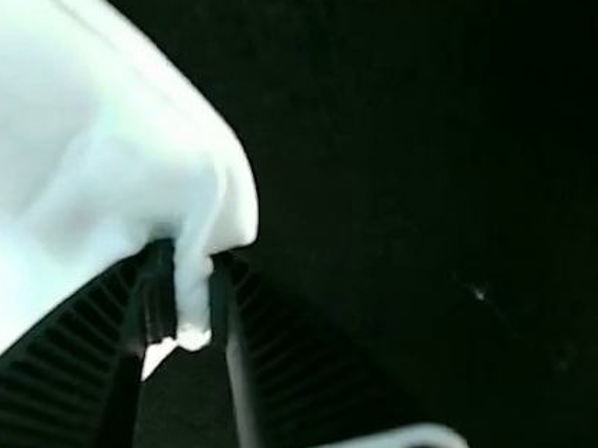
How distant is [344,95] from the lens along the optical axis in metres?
0.137

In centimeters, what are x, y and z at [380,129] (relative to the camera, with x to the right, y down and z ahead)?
(1.8, -2.0, 14.1)

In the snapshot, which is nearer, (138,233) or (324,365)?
(324,365)

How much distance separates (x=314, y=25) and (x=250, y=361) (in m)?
0.067

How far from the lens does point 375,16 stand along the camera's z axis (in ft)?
0.427

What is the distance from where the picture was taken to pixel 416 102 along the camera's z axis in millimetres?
138

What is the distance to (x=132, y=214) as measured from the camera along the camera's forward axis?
6.16 inches

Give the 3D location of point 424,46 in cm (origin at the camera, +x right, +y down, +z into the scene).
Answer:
(2.6, -3.6, 13.3)

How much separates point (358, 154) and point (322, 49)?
2.5cm

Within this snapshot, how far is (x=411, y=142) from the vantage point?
0.467 feet

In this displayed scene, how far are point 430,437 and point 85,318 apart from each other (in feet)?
0.210

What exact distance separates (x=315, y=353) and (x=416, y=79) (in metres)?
0.061

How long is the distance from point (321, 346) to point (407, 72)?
0.060 m

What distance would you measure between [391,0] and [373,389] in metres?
0.075

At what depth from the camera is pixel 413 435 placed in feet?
0.310

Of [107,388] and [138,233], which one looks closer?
[107,388]

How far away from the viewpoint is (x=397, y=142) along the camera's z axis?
0.466ft

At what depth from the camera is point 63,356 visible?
0.109 metres

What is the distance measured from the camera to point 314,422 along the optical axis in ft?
0.327

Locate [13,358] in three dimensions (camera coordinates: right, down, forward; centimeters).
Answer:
(-4.8, 2.2, 10.8)
